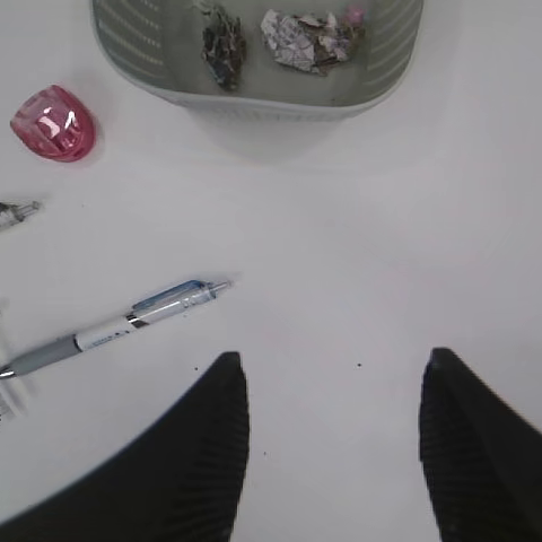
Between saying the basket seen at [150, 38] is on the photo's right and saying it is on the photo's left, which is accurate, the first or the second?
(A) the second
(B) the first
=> (A)
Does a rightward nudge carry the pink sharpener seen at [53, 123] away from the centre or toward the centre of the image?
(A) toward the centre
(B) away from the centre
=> (A)
